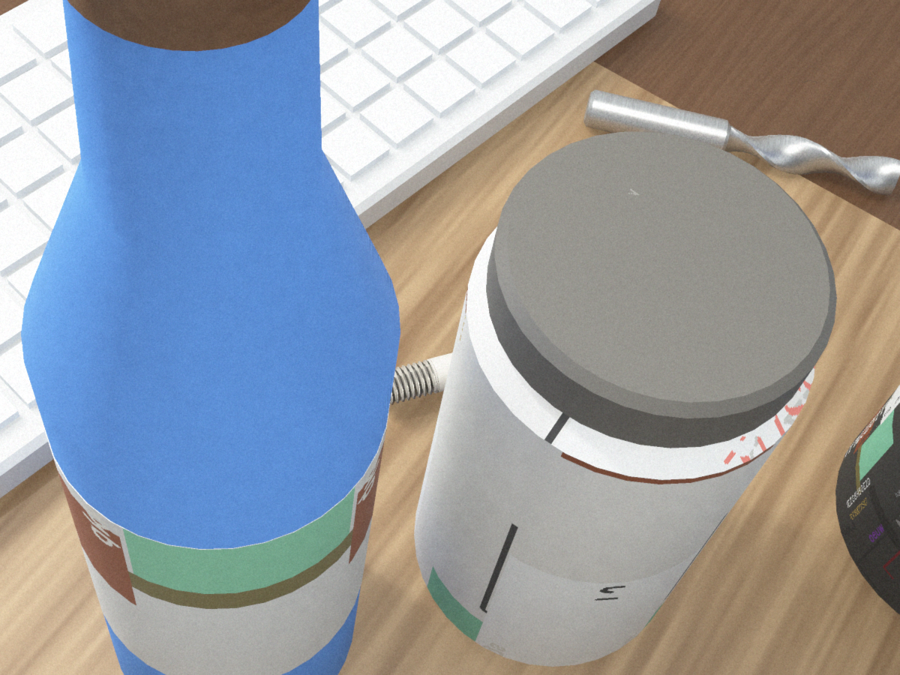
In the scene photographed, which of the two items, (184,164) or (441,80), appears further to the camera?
(441,80)

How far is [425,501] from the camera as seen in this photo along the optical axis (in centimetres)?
31.1

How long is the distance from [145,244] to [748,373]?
0.11 m

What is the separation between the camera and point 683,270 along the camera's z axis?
0.23 metres

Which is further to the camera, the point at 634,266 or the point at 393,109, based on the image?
the point at 393,109

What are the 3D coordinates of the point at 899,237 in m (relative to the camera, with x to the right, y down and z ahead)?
(0.145, -0.032, 0.416)

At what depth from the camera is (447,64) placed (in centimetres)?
41.4

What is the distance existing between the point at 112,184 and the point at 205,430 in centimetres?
4.2

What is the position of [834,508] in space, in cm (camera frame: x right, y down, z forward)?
(10.7, 4.8, 36.0)

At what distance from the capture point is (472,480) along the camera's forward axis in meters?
0.27

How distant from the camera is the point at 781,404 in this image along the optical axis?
0.23 m

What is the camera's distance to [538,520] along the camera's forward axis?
0.840 ft

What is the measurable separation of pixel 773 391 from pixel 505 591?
0.09 meters

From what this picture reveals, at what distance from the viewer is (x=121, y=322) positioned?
0.576 feet

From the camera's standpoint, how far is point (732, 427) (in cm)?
22.3

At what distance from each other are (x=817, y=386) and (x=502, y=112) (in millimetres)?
129

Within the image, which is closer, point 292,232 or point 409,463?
point 292,232
